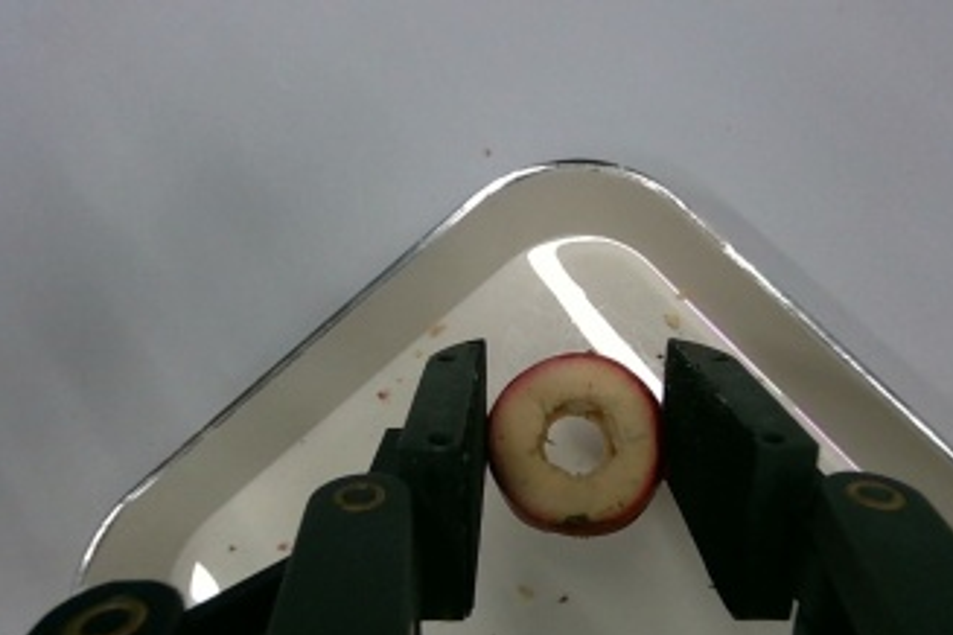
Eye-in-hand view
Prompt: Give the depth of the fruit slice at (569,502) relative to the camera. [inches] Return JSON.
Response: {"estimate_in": 3.4}

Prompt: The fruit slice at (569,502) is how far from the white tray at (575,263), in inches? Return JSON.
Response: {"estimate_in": 2.6}

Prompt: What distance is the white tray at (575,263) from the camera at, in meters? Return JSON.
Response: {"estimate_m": 0.139}

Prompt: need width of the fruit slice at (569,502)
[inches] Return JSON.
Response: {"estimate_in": 0.9}

